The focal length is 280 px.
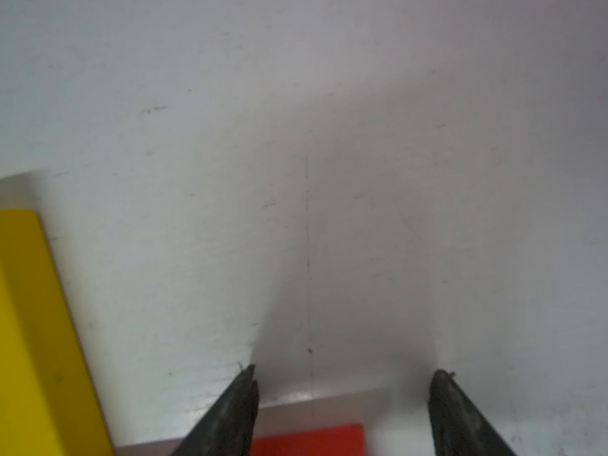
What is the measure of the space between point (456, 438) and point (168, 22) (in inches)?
5.55

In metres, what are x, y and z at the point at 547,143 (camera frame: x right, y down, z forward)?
(0.077, -0.025, 0.081)

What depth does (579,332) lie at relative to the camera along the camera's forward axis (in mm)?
86

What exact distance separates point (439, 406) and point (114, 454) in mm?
114

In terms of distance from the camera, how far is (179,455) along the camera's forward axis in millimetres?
67

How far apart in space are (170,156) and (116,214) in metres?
0.03

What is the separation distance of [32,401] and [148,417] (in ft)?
0.10

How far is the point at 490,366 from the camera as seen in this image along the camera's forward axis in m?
0.09

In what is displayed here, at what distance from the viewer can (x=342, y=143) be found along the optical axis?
0.09 metres

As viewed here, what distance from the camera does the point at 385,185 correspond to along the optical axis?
8.9 centimetres

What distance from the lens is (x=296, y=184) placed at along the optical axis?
0.09 meters

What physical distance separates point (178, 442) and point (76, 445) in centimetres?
2.9

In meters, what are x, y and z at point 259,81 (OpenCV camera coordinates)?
(-0.013, -0.042, 0.090)

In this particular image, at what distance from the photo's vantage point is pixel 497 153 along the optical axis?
0.08m

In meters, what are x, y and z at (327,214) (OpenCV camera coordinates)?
(0.008, -0.004, 0.093)

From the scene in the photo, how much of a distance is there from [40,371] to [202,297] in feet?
0.16

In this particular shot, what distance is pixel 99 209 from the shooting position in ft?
0.33

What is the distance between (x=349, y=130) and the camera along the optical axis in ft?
0.29
